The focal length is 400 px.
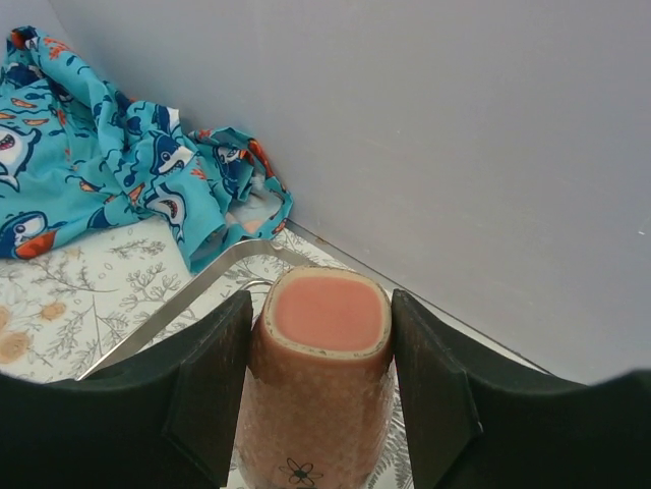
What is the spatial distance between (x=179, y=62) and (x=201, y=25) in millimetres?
68

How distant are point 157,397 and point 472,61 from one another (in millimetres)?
221

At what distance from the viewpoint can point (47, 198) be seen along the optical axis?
401mm

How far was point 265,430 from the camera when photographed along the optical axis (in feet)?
0.46

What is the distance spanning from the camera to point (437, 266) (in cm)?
32.1

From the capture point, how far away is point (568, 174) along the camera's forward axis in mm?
217

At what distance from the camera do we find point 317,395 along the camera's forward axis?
12.9cm

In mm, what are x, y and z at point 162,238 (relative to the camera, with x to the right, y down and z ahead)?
(-163, -10, 398)

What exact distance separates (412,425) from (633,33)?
18.1 cm

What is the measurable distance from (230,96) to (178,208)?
0.12 meters

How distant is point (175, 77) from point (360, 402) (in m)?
0.40

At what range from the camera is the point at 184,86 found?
0.41 meters

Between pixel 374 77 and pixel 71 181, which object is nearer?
pixel 374 77

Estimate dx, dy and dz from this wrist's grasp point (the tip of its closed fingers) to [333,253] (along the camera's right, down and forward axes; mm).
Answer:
(8, -15, 231)

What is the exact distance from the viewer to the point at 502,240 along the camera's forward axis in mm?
269

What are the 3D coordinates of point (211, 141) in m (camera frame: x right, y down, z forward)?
(-0.113, -0.106, 0.394)

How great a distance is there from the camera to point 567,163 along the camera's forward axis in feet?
0.70

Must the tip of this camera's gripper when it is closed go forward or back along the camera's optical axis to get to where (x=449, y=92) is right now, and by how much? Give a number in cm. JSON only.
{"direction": "forward", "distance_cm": 8.3}

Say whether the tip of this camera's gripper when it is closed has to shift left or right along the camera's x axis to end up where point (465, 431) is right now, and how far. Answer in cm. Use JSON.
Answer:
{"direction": "right", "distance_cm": 2.6}

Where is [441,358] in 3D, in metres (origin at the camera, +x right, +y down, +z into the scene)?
(0.025, 0.023, 0.086)

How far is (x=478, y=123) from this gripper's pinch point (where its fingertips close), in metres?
0.15

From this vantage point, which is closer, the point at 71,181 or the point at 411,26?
the point at 411,26

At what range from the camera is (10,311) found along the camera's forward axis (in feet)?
1.14

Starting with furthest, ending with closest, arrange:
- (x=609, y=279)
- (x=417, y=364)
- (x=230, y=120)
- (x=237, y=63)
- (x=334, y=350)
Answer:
(x=230, y=120) → (x=237, y=63) → (x=609, y=279) → (x=334, y=350) → (x=417, y=364)

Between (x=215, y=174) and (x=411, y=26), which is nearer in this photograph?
(x=411, y=26)

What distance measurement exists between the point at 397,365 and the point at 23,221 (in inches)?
16.53

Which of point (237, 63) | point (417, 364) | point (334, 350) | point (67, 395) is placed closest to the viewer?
point (67, 395)
